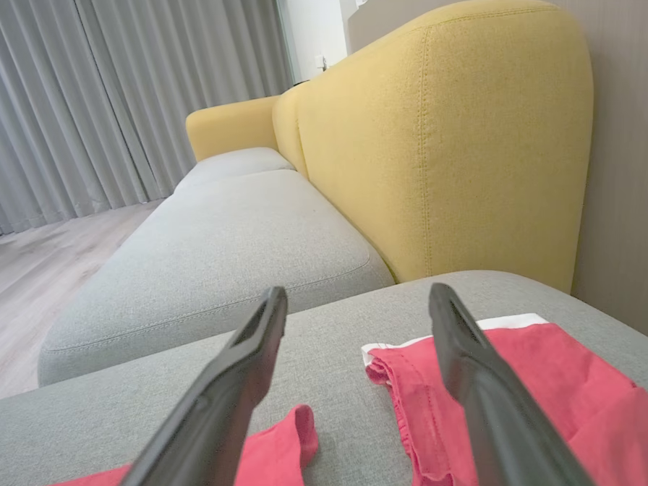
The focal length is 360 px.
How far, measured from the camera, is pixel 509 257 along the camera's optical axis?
1.756 ft

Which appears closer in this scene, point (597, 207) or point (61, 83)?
point (597, 207)

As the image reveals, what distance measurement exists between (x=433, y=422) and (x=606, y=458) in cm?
7.9

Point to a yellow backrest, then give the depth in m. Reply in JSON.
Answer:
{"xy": [440, 139], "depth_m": 0.467}

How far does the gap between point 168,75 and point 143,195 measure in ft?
3.519

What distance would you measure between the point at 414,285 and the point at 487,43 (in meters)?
0.316

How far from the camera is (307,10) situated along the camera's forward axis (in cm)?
222.5

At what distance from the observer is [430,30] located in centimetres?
46.0

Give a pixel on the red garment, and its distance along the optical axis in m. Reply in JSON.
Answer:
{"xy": [541, 384], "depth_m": 0.205}

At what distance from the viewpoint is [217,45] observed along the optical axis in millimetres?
3221

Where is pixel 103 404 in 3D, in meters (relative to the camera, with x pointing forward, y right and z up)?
(0.304, -0.187, -0.137)

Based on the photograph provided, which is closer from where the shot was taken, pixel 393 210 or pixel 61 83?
pixel 393 210

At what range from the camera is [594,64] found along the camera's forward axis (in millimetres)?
501

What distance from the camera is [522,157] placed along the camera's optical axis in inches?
19.01

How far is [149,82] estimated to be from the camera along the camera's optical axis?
10.518 feet

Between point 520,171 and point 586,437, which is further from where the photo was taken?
point 520,171

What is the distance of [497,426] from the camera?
0.199ft

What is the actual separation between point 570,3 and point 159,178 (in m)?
3.477

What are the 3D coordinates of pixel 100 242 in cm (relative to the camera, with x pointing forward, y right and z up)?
(235.2, -140.6, -0.2)
